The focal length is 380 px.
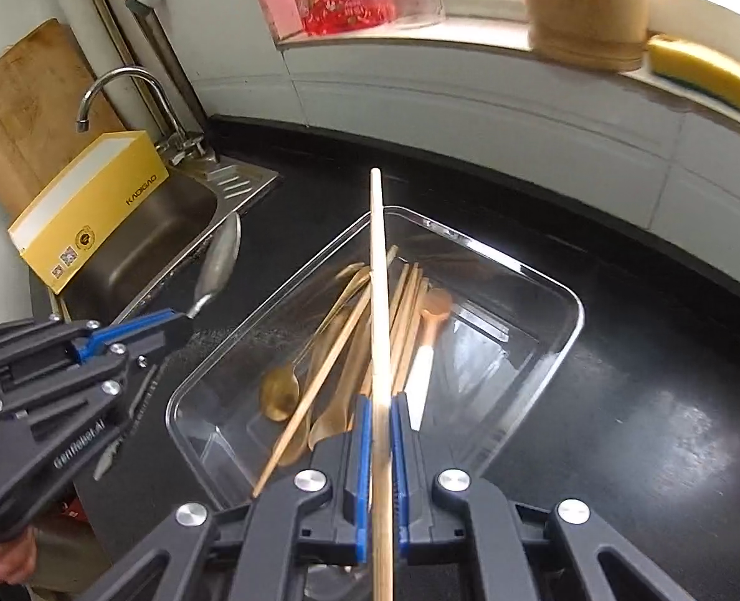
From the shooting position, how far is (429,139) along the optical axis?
0.378 m

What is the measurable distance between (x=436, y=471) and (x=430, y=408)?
0.191 metres

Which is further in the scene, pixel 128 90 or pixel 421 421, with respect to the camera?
pixel 128 90

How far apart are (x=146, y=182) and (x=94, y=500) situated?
1.724 ft

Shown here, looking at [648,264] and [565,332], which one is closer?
[565,332]

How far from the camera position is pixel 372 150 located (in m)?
0.436

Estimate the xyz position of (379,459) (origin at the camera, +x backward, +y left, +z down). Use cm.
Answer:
(-11.5, -0.3, 5.1)

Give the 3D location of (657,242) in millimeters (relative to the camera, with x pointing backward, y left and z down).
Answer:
(-260, -248, -53)

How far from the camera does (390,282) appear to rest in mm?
332

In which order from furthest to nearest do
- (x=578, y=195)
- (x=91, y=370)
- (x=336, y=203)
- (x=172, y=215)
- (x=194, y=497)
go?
(x=172, y=215) > (x=336, y=203) > (x=578, y=195) > (x=194, y=497) > (x=91, y=370)

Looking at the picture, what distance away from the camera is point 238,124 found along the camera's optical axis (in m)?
0.607

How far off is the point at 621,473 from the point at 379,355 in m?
0.210

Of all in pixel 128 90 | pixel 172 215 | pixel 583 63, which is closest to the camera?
pixel 583 63

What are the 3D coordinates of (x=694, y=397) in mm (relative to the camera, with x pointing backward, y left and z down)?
(-213, -254, 73)

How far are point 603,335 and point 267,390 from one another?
0.278 meters

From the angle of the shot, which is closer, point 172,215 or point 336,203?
point 336,203

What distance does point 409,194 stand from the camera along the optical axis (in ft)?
1.373

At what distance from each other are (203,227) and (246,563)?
48.9 centimetres

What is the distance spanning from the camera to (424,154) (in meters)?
0.396

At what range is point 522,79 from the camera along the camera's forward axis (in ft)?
0.832

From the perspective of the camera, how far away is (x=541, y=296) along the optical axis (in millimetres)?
263

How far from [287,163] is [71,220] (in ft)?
1.227

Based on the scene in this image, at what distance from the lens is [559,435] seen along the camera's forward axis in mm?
233
